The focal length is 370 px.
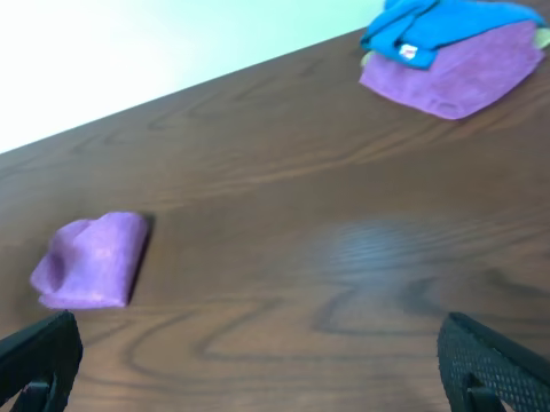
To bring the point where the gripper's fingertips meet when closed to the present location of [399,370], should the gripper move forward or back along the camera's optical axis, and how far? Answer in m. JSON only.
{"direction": "forward", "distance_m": 0.242}

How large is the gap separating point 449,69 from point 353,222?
26.4 centimetres

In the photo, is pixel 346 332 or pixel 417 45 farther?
pixel 417 45

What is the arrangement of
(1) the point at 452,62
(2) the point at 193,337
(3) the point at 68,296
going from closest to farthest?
(2) the point at 193,337 → (3) the point at 68,296 → (1) the point at 452,62

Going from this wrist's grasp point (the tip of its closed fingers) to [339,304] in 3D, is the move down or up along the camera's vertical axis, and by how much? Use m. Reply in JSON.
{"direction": "down", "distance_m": 0.069}

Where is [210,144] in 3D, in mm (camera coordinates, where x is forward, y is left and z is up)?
(645, 114, 107)

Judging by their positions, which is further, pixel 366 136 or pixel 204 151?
pixel 204 151

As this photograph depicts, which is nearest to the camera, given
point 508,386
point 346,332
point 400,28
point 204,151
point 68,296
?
point 508,386

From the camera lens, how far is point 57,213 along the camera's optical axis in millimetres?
675

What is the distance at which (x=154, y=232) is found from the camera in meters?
0.554

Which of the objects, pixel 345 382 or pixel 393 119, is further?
pixel 393 119

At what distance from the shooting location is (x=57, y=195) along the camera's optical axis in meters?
0.713

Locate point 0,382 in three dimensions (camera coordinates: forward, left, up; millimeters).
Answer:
(66, 51, -33)

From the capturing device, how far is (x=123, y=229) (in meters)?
0.516

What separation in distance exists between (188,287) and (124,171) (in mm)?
326

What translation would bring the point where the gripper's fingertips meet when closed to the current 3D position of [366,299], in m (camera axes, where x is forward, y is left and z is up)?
(0.292, -0.099, -0.061)

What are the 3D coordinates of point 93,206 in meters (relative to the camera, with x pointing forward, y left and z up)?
(0.650, 0.327, -0.001)

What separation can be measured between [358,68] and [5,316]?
0.697 meters

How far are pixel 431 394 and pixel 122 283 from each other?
0.377m

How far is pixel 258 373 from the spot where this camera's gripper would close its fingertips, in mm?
311

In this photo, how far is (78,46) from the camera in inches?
29.26

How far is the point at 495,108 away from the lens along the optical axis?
1.595ft

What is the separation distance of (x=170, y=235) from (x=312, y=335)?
0.264m

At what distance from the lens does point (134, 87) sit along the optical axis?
0.811 metres

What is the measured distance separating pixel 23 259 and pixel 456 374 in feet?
2.377

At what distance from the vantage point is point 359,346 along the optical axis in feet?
1.183

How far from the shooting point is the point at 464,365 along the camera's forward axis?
82 mm
